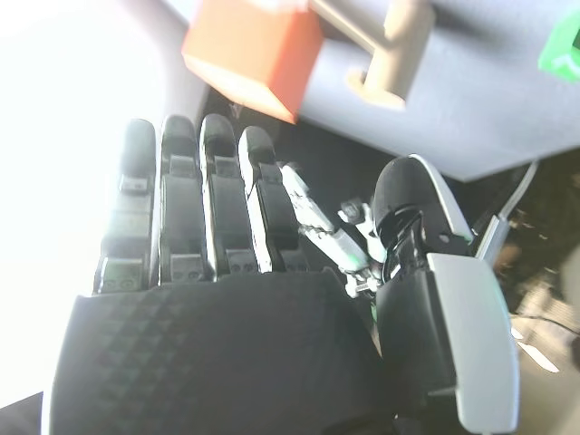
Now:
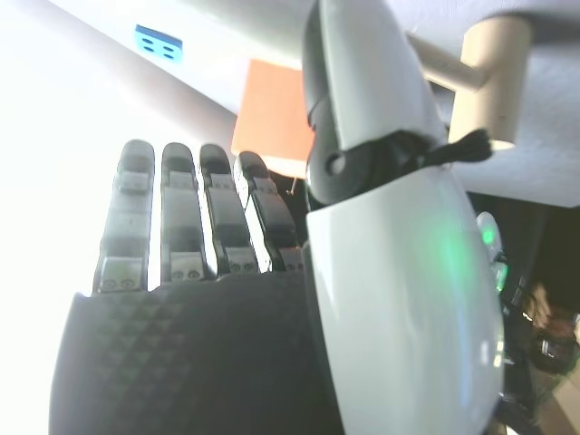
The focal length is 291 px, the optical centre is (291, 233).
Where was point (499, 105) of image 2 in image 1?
[401, 67]
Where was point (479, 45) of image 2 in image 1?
[398, 17]
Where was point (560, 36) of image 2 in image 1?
[454, 27]
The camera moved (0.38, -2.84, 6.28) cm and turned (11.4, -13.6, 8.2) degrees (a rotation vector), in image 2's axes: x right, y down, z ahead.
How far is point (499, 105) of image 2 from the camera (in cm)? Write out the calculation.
Same point in image 1: (401, 67)
Lens distortion: too large to triangulate
Depth: about 15.9 cm
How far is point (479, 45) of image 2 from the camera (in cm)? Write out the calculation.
Same point in image 1: (398, 17)
Lens distortion: too large to triangulate
Depth: about 16.0 cm
